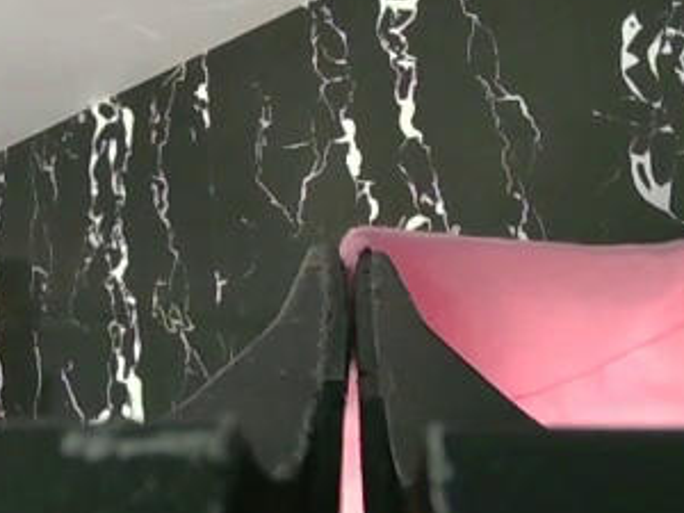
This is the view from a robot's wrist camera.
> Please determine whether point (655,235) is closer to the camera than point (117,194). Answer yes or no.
Yes
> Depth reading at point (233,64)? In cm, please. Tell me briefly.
Looks like 47.3 centimetres.
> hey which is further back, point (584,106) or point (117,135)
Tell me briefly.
The farther one is point (117,135).
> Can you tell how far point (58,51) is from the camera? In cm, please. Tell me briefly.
The camera is 47.1 centimetres from point (58,51).
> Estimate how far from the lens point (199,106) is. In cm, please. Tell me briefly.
Around 48.7 centimetres.
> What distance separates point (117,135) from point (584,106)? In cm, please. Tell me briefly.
Approximately 29.4 centimetres.
